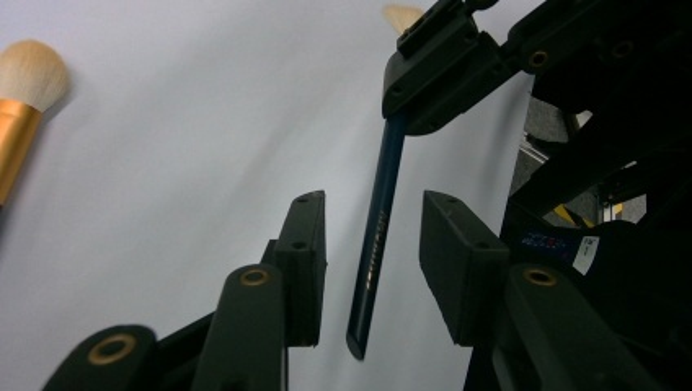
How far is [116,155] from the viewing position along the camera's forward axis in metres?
0.17

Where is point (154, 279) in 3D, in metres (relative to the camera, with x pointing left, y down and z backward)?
(0.082, 0.037, -0.151)

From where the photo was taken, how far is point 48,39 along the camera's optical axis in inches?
7.10

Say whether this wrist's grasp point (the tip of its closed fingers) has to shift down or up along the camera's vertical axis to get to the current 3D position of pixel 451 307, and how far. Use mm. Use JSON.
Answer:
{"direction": "down", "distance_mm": 19}

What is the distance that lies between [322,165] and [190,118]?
76mm

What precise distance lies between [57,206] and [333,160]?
0.13 metres

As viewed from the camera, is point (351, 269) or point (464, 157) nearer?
point (351, 269)

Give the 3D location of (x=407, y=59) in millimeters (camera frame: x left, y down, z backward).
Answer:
(-20, -44, -114)

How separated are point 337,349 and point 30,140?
6.45 inches

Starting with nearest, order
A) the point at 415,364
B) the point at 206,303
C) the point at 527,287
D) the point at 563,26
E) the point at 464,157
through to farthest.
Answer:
the point at 527,287, the point at 563,26, the point at 206,303, the point at 415,364, the point at 464,157

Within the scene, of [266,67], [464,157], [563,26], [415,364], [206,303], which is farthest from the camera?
[464,157]

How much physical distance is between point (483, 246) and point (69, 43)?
22.4 centimetres

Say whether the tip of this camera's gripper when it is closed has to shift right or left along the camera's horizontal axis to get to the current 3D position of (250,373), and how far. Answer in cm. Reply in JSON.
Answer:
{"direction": "left", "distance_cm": 2.3}

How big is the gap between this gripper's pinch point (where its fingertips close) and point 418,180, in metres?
0.12

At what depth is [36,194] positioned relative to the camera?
150 mm

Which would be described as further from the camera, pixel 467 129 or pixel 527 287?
pixel 467 129

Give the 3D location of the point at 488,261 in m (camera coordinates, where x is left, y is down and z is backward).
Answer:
(-0.029, 0.014, -0.072)

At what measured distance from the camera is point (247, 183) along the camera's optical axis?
0.605 ft

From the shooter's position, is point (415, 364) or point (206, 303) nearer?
point (206, 303)

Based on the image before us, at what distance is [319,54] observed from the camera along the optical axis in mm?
239

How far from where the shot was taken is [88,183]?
159mm

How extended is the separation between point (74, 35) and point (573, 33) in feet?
0.75

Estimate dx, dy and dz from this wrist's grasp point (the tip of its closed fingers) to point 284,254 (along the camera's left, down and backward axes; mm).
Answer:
(23, 6, 38)

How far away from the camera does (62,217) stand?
0.15 m

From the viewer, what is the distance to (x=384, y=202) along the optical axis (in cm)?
10.0

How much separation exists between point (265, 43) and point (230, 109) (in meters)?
0.06

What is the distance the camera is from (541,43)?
0.10 metres
